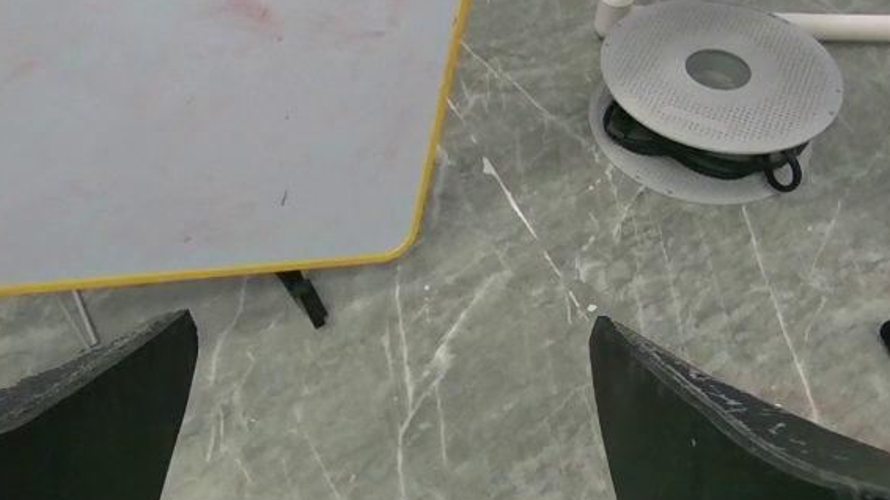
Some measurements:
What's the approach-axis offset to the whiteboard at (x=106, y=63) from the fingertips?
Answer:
Roughly 221 mm.
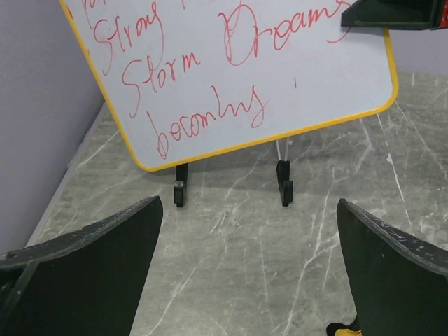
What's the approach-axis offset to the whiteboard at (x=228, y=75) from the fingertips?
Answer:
Roughly 223 mm.
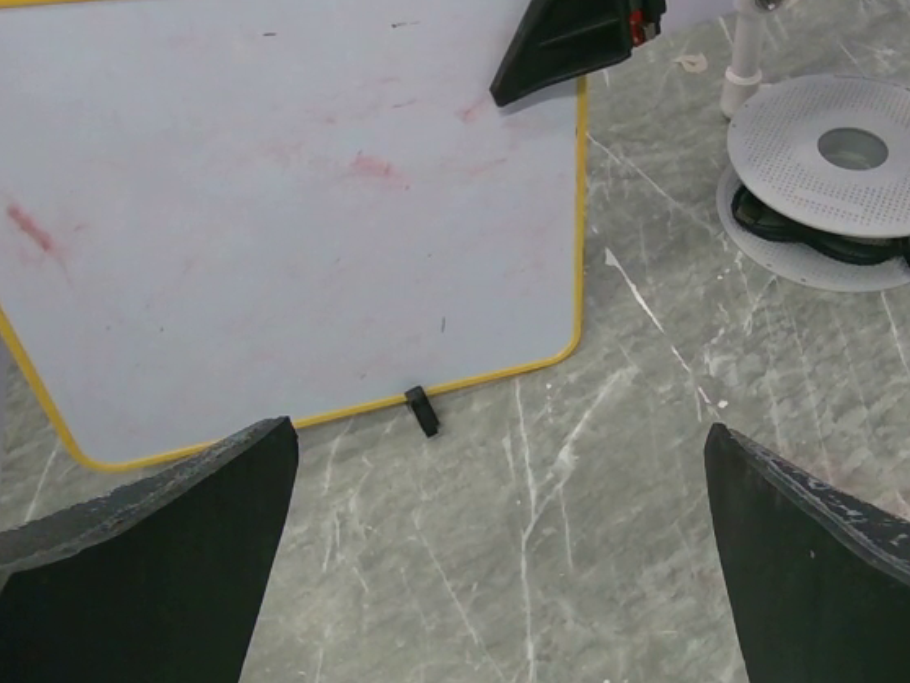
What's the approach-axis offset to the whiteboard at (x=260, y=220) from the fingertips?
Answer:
Roughly 239 mm.
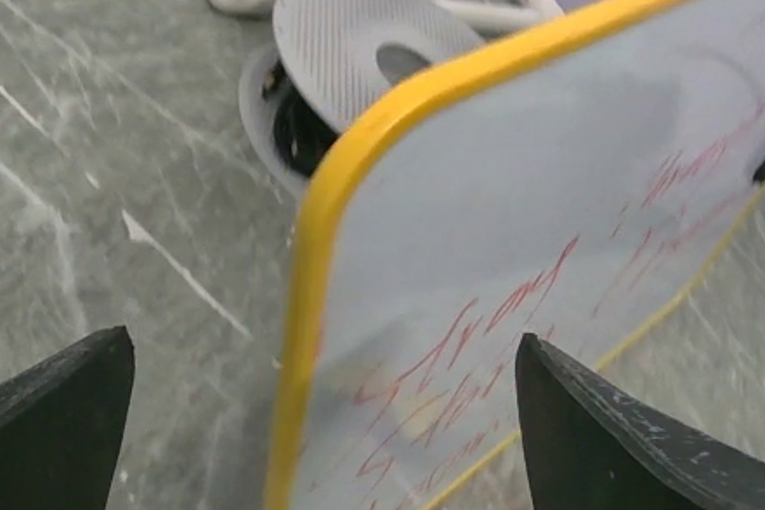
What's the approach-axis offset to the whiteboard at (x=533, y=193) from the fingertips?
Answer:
Roughly 49 mm.
